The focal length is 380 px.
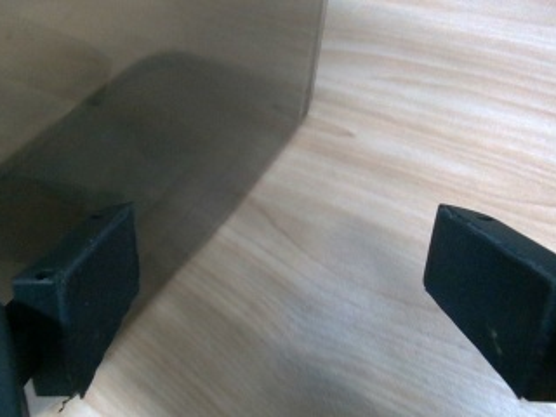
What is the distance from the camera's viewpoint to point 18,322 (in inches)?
2.33

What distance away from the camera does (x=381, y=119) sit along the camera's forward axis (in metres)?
0.20

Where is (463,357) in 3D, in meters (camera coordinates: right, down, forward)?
(0.061, 0.049, 0.130)

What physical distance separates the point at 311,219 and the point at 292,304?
0.127 ft

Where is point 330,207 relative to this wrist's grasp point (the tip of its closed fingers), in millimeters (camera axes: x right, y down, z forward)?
(24, -7, 54)

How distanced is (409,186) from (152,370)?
128 mm

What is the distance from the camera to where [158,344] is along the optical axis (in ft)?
0.44

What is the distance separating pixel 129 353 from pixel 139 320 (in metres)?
0.01

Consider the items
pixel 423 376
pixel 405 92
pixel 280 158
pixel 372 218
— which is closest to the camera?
pixel 423 376

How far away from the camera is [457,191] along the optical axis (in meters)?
0.17

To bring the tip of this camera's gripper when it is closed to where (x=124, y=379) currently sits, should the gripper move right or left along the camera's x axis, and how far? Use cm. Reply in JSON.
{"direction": "left", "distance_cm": 5.2}

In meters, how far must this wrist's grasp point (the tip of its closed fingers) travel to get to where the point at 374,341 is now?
0.06

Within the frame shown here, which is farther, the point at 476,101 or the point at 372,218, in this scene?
the point at 476,101

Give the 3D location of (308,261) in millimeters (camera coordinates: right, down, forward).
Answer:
(12, 21, 152)

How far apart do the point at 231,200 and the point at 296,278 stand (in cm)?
4.7

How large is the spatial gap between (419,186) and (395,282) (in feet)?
0.16

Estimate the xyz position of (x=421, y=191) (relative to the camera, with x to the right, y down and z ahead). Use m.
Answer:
(0.062, -0.007, 0.169)

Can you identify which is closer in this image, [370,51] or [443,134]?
[443,134]

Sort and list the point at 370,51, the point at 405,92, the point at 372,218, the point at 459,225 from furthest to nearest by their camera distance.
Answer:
the point at 370,51
the point at 405,92
the point at 372,218
the point at 459,225

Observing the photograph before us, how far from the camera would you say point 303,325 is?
0.14 m

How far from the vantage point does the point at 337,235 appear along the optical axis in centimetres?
15.8

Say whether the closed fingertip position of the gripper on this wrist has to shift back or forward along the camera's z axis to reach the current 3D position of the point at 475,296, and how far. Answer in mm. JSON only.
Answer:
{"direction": "back", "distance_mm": 30}

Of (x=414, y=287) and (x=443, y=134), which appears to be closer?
(x=414, y=287)

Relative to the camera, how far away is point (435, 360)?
129mm

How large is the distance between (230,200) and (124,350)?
0.245 ft

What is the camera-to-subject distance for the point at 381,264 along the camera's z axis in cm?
15.0

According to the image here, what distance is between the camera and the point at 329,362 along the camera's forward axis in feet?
0.42
